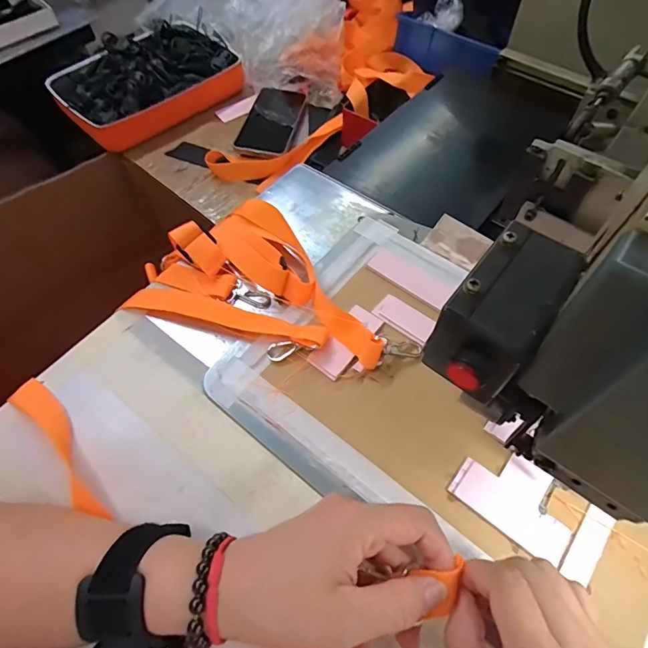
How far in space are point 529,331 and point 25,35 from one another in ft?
2.927

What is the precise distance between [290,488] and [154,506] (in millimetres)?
96

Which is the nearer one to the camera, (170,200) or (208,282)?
(208,282)

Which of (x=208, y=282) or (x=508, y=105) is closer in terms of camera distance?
(x=208, y=282)

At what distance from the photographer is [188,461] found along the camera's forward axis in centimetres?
32.5

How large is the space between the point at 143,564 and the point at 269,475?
0.346ft

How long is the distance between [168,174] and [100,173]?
0.110 m

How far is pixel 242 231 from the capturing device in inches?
16.49

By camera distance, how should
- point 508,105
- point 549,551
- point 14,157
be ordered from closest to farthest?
1. point 549,551
2. point 508,105
3. point 14,157

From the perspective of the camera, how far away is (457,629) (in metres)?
0.234

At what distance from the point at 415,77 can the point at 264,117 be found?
0.848ft

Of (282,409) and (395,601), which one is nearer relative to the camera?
(395,601)

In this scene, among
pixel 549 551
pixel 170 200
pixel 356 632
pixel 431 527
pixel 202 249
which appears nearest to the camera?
pixel 356 632

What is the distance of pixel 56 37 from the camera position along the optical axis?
747 mm

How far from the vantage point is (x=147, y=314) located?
0.389m

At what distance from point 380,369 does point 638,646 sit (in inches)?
9.25

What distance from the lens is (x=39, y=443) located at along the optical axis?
1.076 ft

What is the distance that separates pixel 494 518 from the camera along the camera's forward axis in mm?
301

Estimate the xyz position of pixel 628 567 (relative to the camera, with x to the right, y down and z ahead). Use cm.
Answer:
(20.1, 16.0, 28.6)

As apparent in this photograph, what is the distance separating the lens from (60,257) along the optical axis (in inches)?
27.33

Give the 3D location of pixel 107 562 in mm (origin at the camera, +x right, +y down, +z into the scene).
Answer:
(-116, 127, 232)

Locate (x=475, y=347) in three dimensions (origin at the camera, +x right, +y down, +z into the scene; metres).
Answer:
(0.067, 0.010, 0.192)

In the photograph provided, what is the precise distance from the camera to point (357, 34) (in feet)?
2.328
